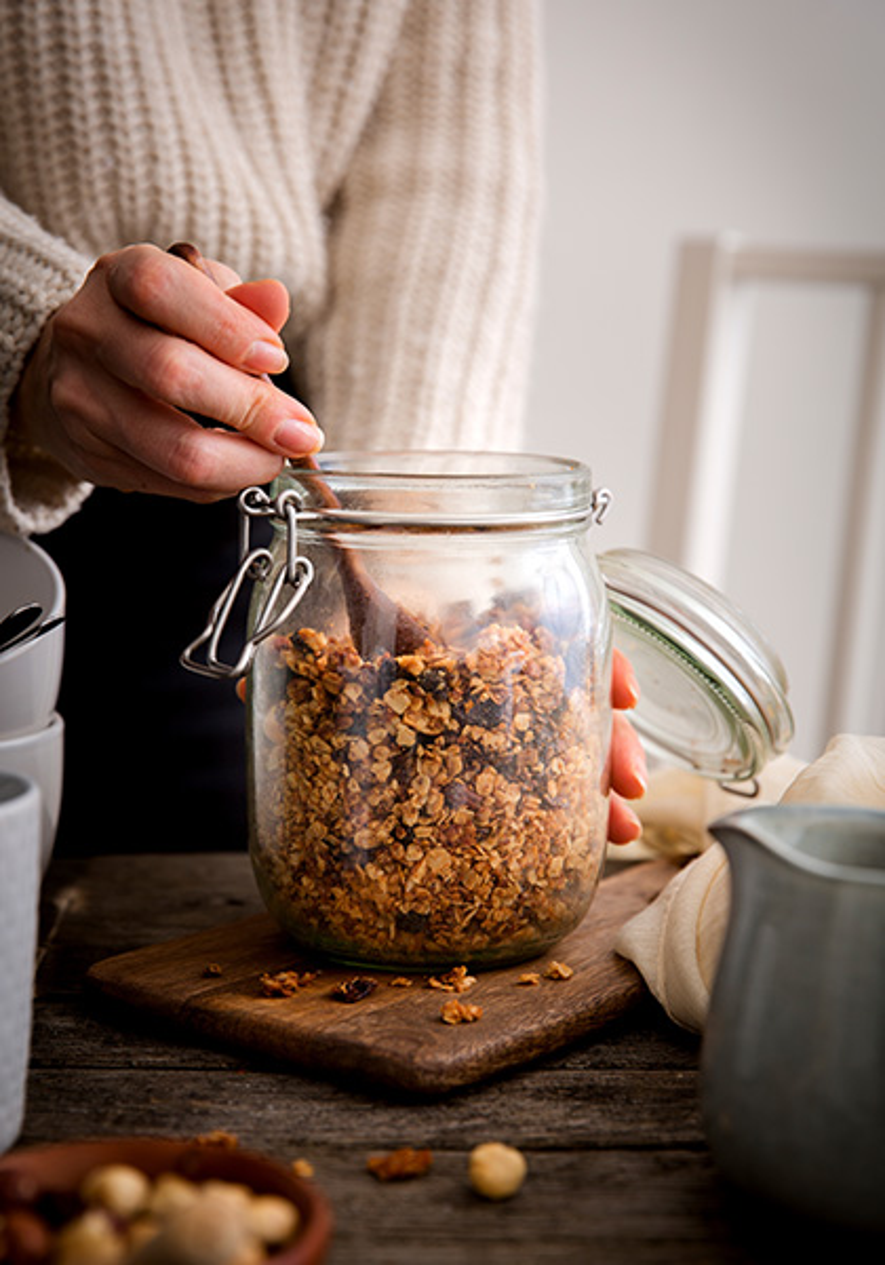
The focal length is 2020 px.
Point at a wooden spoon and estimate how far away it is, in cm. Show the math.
Position in the image: (355, 576)
Opposite edges: (186, 243), (397, 652)
Span in pixels = √((397 - 186)² + (652 - 243)²) = 460 px
Real span ≈ 13.5 cm
Distance from the camera = focal length × real span / span in pixels = 2020 × 13.5 / 460 = 59.3 cm
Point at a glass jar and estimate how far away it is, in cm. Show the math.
Position in the image: (462, 698)
Opposite edges: (256, 871), (647, 555)
Span in pixels = √((647 - 256)² + (871 - 555)²) = 503 px
Real span ≈ 15.0 cm
Distance from the camera = focal length × real span / span in pixels = 2020 × 15.0 / 503 = 60.2 cm
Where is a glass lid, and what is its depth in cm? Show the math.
Position in the image: (696, 669)
Opposite edges: (620, 549), (759, 770)
Span in pixels = √((759 - 620)² + (770 - 549)²) = 261 px
Real span ≈ 8.5 cm
Distance from the camera = focal length × real span / span in pixels = 2020 × 8.5 / 261 = 65.8 cm
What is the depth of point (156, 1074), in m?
0.556
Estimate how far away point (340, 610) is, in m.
0.604
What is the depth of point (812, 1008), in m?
0.468
